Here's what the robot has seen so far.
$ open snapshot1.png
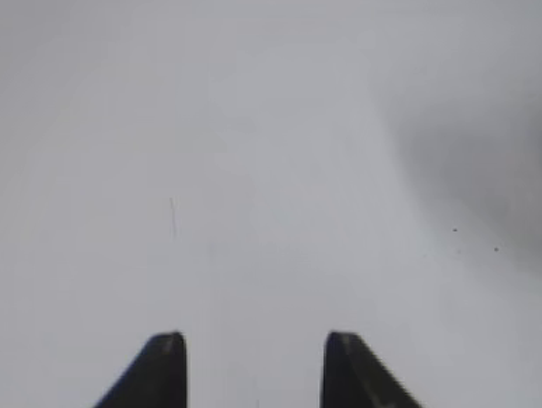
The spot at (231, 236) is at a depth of 463 millimeters.
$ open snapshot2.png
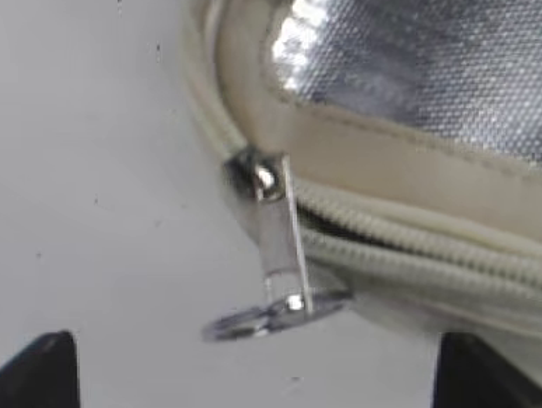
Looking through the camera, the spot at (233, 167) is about 124 millimeters away.
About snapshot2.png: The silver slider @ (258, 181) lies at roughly 122 millimeters from the camera.
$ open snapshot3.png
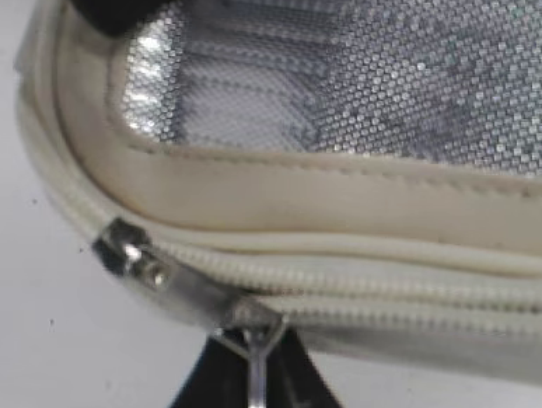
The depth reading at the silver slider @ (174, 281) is 110 millimeters.
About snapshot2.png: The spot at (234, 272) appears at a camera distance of 262 millimeters.
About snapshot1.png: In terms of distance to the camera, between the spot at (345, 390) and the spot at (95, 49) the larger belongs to the spot at (95, 49).
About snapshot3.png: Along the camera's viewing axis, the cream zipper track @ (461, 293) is 100 millimeters out.
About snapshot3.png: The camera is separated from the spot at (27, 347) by 280 millimeters.
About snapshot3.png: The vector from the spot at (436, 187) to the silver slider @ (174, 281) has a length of 43 millimeters.
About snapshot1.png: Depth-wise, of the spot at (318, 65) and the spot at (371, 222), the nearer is the spot at (371, 222).
